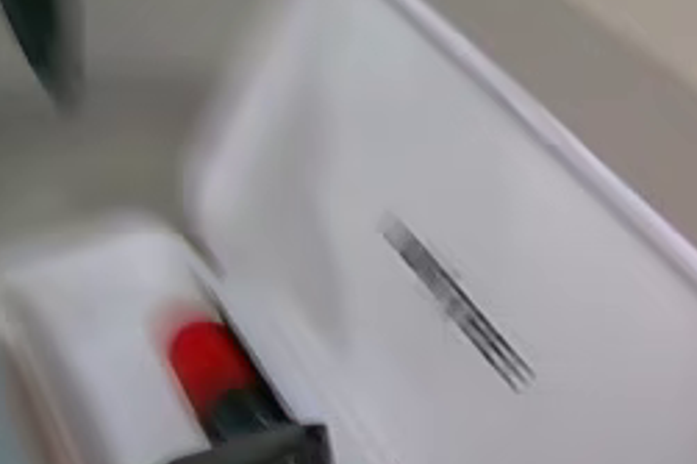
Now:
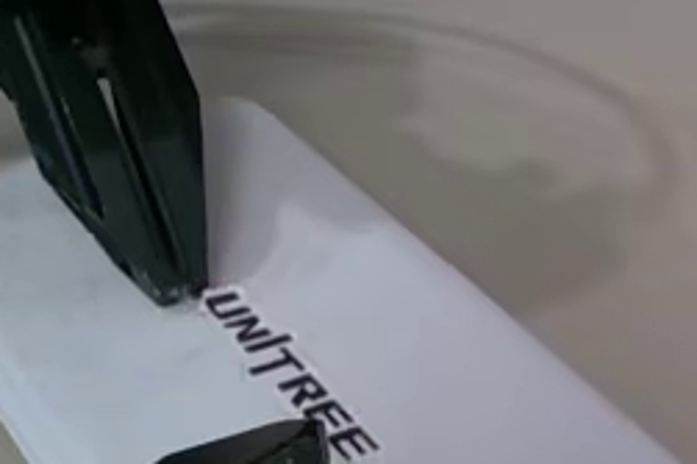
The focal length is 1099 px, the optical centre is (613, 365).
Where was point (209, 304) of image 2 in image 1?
moved
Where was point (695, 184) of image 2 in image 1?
hidden
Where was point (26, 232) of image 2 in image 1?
moved
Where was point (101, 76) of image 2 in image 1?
moved
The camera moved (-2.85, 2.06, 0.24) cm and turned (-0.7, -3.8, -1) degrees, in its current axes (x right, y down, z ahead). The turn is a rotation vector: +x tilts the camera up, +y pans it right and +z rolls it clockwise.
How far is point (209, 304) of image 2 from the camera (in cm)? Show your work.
Same point in image 1: it moved, so can't triangulate
Depth by eye ≈ 22.1 cm
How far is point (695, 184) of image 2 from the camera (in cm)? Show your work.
Same point in image 1: hidden, so can't triangulate
Depth by eye ≈ 29.1 cm
